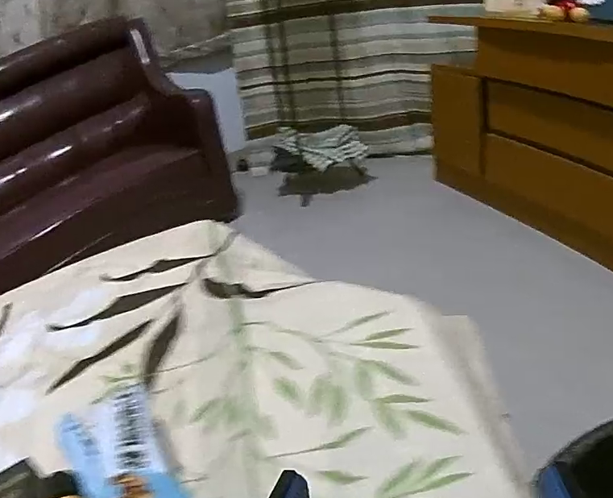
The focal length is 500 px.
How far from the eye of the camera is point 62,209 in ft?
5.307

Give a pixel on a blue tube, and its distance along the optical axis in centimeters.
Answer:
(134, 484), 16.4 centimeters

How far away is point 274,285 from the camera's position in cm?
35.5

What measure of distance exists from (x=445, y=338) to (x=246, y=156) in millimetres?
2289

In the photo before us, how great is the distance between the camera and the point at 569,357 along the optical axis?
98.6 centimetres

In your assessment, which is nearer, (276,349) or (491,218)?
(276,349)

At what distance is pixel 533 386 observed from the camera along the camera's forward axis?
93.9cm

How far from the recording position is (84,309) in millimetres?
380

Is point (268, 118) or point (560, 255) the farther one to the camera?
point (268, 118)

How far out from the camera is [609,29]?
37.74 inches

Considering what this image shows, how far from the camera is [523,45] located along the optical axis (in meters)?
1.236

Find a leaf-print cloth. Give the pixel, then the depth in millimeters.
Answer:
(334, 396), 217 millimeters

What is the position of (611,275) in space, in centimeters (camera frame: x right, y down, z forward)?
(85.6, 4.6, 121.4)

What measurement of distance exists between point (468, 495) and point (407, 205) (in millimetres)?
1714

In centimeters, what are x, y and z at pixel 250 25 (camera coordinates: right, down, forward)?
(-30.8, -104.8, 214.9)

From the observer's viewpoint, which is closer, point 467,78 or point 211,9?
point 467,78

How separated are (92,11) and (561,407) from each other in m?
2.429

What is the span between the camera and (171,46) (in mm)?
2215

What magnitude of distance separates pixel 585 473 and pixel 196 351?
27.0cm
